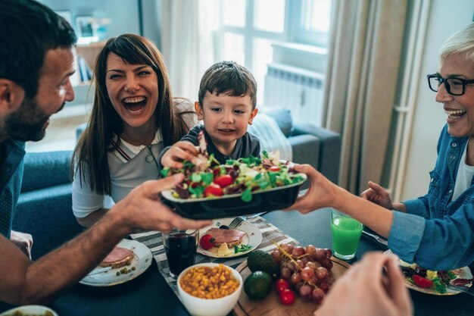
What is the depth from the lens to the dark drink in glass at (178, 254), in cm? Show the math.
Edge pixels: (175, 229), (175, 279)
Physical size parallel to the image plane ~ 13.8 cm
Size in the image = 279 - 229 = 50 px
Focal length ~ 430 px
Distance from the camera = focal length * physical size / size in the image = 430 * 13.8 / 50 = 118.7 cm
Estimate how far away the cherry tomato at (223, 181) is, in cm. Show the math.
Edge pixels: (215, 183), (231, 176)
Physical size parallel to the image plane ~ 4.4 cm
Size in the image = sqrt((231 - 215)**2 + (183 - 176)**2) = 17 px
Distance from the camera = focal length * physical size / size in the image = 430 * 4.4 / 17 = 111.3 cm
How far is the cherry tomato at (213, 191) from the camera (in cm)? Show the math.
Edge pixels: (204, 191), (223, 191)
Physical size parallel to the image plane ~ 4.5 cm
Size in the image = 223 - 204 = 19 px
Distance from the camera = focal length * physical size / size in the image = 430 * 4.5 / 19 = 101.8 cm
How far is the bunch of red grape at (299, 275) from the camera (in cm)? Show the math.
Edge pixels: (270, 254), (331, 254)
Physical size parallel to the image plane ~ 16.3 cm
Size in the image = 331 - 270 = 61 px
Distance from the camera = focal length * physical size / size in the image = 430 * 16.3 / 61 = 114.9 cm
